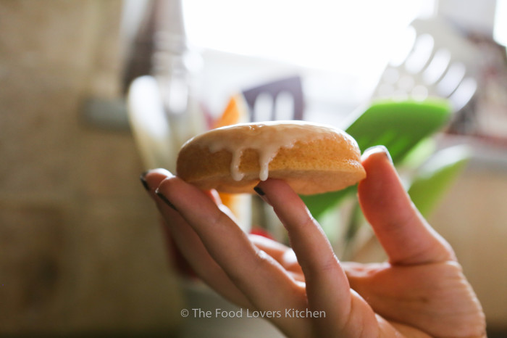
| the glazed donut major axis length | 74 millimeters |
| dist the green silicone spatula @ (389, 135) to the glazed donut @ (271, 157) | 121 millimeters |
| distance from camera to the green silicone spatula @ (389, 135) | 274 millimeters |
